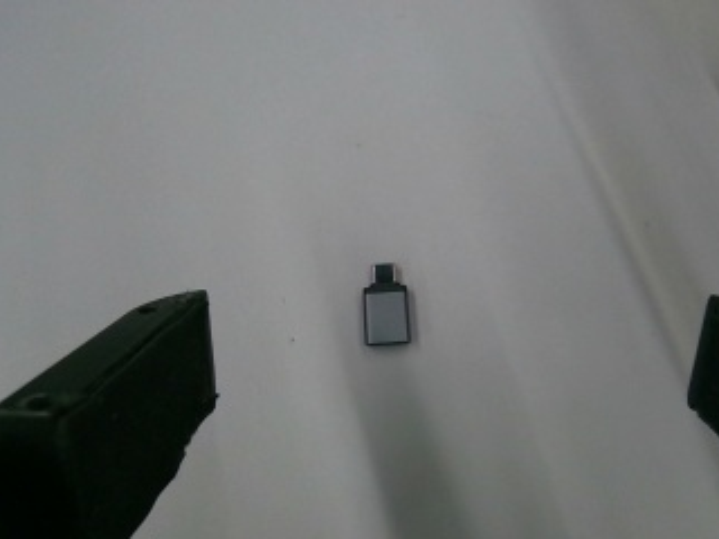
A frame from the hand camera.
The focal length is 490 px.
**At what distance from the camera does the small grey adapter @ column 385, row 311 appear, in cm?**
15.7 centimeters

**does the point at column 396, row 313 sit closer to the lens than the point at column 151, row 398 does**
no

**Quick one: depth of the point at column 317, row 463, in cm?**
15.1 centimeters

